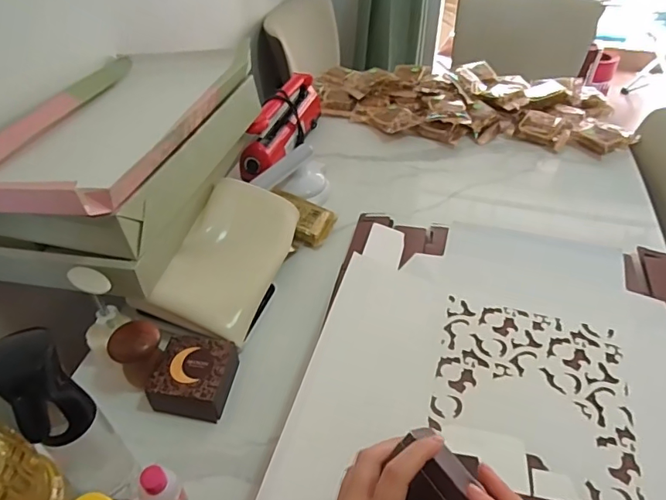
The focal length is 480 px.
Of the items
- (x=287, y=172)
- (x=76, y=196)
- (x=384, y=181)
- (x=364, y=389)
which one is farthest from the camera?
(x=384, y=181)

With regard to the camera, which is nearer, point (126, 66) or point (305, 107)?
point (126, 66)

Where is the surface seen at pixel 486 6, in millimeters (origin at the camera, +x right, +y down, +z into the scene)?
(483, -765, 1524)

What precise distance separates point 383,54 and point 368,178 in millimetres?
1088

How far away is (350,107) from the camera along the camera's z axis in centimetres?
114.6

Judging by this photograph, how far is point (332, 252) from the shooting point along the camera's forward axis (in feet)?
2.642

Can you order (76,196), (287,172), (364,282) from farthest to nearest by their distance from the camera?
(287,172) > (364,282) > (76,196)

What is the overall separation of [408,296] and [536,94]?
26.00 inches

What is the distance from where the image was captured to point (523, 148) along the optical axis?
3.319 ft

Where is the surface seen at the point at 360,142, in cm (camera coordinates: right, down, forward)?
(5.9, -23.1, 103.6)

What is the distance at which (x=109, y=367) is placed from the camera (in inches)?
25.01

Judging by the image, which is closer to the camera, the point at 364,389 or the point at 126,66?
the point at 364,389

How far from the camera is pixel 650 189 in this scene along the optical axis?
92.0cm

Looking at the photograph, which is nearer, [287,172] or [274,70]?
[287,172]

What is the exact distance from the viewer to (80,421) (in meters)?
0.414

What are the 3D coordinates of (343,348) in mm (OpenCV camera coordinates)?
(12, 123, 596)

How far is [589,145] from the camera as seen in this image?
98.1cm

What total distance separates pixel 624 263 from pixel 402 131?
1.668ft

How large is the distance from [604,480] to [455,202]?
490mm

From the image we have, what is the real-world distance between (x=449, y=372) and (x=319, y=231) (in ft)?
1.088

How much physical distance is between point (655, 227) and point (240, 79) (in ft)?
2.432

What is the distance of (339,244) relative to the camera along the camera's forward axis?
2.672ft

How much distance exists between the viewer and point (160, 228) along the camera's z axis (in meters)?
0.617
